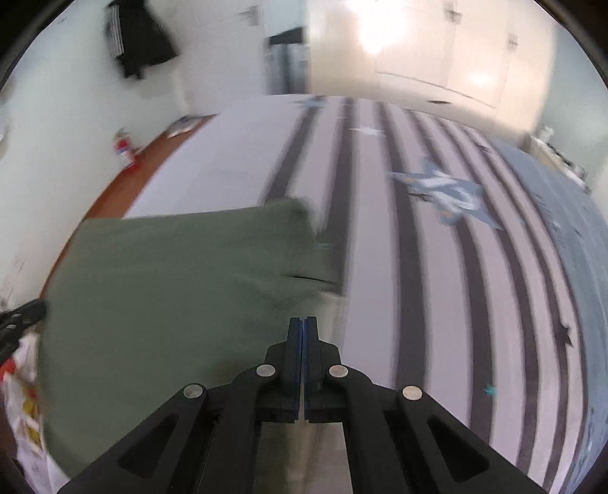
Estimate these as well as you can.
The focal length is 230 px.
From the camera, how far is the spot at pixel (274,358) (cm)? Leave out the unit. 8.3
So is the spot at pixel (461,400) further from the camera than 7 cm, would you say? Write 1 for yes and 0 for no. 1
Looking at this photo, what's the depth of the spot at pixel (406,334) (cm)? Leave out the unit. 21.2
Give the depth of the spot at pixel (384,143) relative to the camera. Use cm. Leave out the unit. 41.1
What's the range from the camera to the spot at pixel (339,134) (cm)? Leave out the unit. 42.2
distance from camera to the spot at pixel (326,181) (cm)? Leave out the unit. 33.4
